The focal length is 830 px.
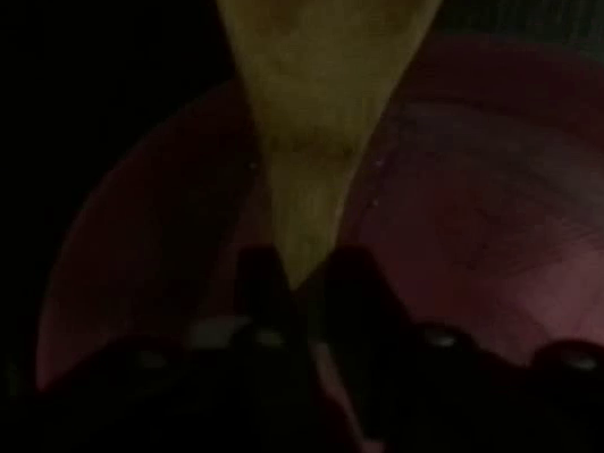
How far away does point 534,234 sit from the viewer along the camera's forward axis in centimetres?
20.8

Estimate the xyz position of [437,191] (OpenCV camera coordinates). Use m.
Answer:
(0.031, -0.008, 0.208)

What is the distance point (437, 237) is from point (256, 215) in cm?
4.5

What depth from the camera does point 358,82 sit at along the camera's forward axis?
0.17m

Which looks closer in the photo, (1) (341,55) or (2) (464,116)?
(1) (341,55)

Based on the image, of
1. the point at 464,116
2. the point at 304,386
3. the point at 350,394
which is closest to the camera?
the point at 304,386

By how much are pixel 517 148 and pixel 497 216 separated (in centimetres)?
1.7

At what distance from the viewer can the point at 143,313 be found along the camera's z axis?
0.721 ft

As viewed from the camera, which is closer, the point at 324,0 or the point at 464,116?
the point at 324,0

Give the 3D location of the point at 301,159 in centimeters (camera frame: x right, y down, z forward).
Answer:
(0.0, -1.3, 16.9)

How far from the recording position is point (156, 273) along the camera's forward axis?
0.22 meters

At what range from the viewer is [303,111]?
16.6 centimetres

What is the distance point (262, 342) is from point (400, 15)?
7.3 cm

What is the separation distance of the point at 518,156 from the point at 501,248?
0.02m

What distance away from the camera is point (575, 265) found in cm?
20.9

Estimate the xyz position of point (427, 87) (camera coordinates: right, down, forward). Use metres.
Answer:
(0.028, -0.032, 0.200)

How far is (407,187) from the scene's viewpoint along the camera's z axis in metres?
0.21

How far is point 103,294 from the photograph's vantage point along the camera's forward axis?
21.2 centimetres

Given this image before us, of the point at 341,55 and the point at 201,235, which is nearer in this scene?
the point at 341,55

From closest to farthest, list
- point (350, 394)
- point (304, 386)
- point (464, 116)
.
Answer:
point (304, 386) < point (350, 394) < point (464, 116)

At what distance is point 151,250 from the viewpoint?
0.697 feet

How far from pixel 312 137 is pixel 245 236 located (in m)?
0.06
